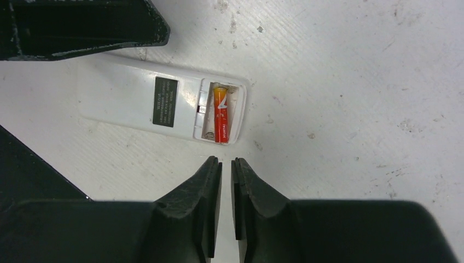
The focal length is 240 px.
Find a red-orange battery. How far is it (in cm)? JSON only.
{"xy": [219, 90], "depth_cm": 18.2}
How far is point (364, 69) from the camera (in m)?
0.180
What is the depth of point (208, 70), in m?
0.191
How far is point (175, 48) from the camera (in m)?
0.188
